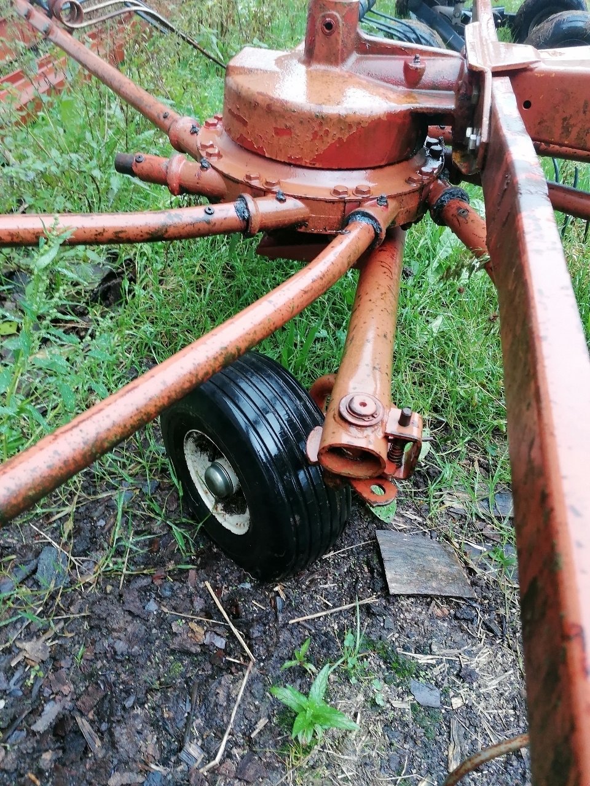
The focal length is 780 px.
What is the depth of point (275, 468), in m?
1.225
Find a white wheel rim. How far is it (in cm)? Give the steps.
Location: (196, 471)
Endpoints: (188, 431), (241, 535)
Size in pixels = sqrt((241 - 188)**2 + (535 - 431)**2) = 117 px
True size ~ 21.4 cm
Depth = focal length * true size / size in pixels = 780 * 21.4 / 117 = 142.7 cm
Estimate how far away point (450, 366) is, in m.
1.824
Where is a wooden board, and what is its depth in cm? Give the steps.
Location: (421, 567)
Endpoints: (378, 541), (474, 594)
Size in pixels = sqrt((474 - 378)**2 + (594 - 541)**2) = 110 px
True size ~ 20.9 cm
Depth = focal length * true size / size in pixels = 780 * 20.9 / 110 = 148.2 cm
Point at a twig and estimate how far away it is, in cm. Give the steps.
Location: (230, 723)
Endpoints: (204, 774), (210, 588)
Size in pixels = sqrt((210 - 204)**2 + (774 - 588)**2) = 186 px
True size ~ 28.8 cm
Depth = focal length * true size / size in pixels = 780 * 28.8 / 186 = 120.8 cm
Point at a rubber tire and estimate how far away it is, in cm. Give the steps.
Location: (261, 465)
Endpoints: (224, 369), (302, 569)
Size in pixels = sqrt((302 - 224)**2 + (569 - 369)**2) = 215 px
True size ~ 35.1 cm
Depth = focal length * true size / size in pixels = 780 * 35.1 / 215 = 127.3 cm
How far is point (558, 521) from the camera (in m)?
0.661
